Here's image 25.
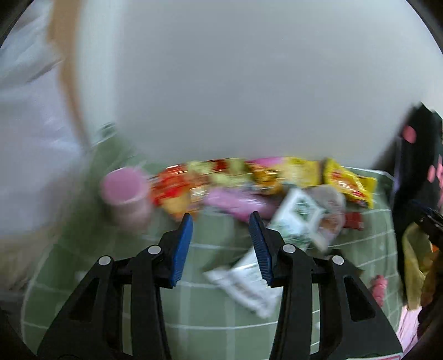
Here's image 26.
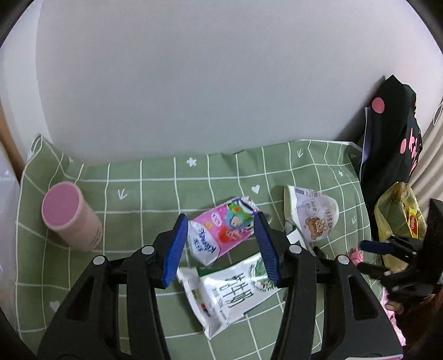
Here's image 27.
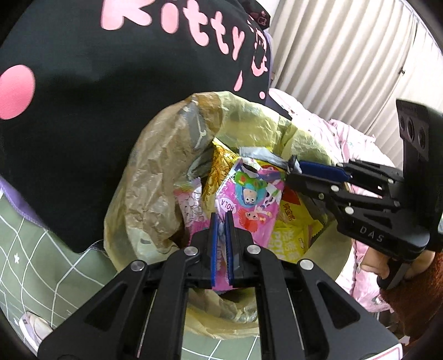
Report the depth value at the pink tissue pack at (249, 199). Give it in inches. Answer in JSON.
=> {"estimate_in": 5.8}
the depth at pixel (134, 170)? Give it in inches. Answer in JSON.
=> {"estimate_in": 4.3}
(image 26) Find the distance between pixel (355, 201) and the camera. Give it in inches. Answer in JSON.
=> {"estimate_in": 10.1}
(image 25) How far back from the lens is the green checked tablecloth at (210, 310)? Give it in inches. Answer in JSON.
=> {"estimate_in": 5.7}
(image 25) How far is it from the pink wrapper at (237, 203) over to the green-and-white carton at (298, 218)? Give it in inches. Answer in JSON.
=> {"estimate_in": 3.4}
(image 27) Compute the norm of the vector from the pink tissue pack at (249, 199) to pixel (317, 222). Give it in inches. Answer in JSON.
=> {"estimate_in": 3.2}
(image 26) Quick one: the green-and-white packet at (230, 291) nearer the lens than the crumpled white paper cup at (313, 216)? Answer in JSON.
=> {"estimate": true}
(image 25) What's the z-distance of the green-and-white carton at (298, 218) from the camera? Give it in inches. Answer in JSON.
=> {"estimate_in": 8.0}
